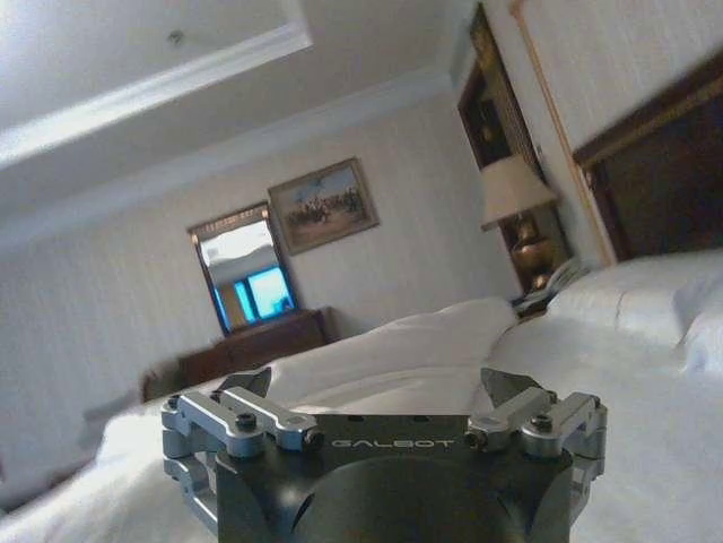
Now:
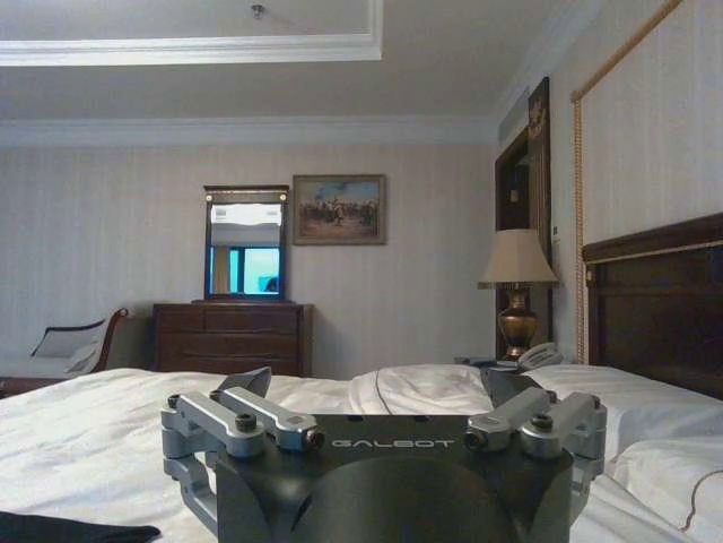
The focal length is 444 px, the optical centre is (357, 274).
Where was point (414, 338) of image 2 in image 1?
[438, 305]
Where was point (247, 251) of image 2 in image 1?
[251, 280]
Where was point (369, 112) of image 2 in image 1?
[320, 102]
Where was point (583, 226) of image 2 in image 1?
[565, 132]
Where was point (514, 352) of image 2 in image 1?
[540, 280]
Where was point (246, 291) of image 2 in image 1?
[263, 316]
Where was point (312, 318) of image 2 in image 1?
[333, 318]
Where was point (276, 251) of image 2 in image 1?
[277, 270]
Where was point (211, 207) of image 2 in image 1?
[201, 248]
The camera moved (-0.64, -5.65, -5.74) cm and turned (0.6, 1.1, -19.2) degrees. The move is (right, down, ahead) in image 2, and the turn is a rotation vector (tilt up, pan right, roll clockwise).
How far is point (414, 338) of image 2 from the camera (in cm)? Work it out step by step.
Match in image 1: (438, 305)
Lens distortion: small
Without the rotation = (438, 305) rotated by (-0.6, -1.1, 19.2) degrees = (414, 333)
Parallax in y = 333 - 338 = -5 px, too small to triangulate
Estimated depth ~ 372.5 cm
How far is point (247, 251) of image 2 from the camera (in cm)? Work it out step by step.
Match in image 1: (251, 280)
Lens distortion: small
Without the rotation = (251, 280) rotated by (-0.6, -1.1, 19.2) degrees = (245, 248)
Parallax in y = 248 - 251 = -3 px, too small to triangulate
Estimated depth ~ 379.2 cm
